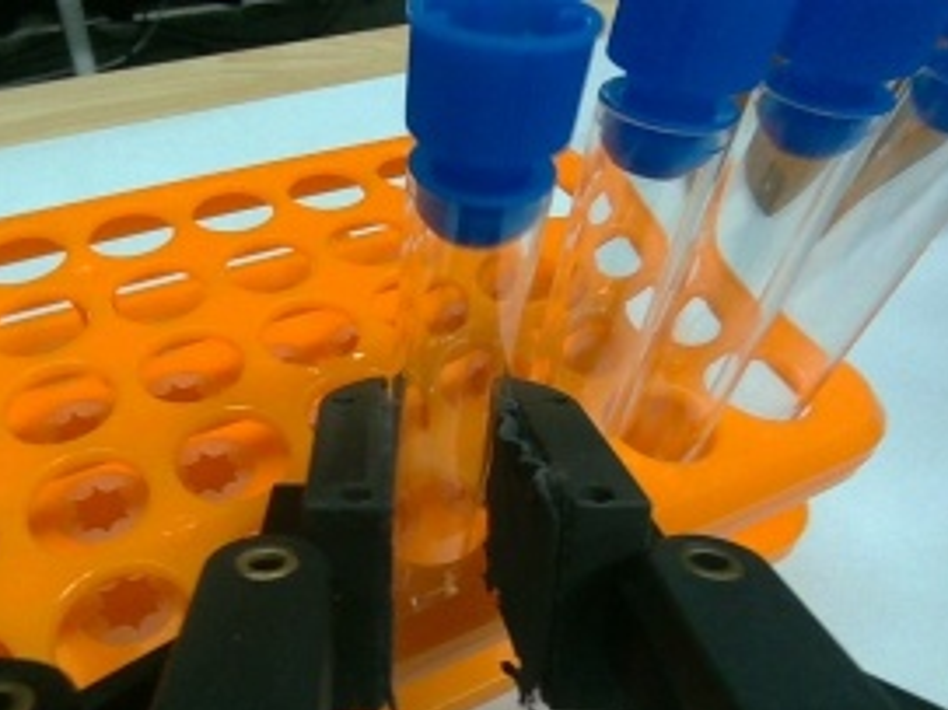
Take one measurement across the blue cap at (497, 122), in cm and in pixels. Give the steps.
True size ~ 1.2 cm
Edges: (407, 122), (571, 122)
Apparent size = 571 - 407 = 164 px
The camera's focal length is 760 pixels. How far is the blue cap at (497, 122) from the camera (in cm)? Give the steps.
Distance from the camera = focal length * true size / apparent size = 760 * 1.2 / 164 = 5.6 cm
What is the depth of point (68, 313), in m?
0.15
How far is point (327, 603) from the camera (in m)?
0.07
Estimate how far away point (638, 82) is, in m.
0.06
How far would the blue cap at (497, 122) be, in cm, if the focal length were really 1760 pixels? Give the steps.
Distance from the camera = focal length * true size / apparent size = 1760 * 1.2 / 164 = 12.9 cm
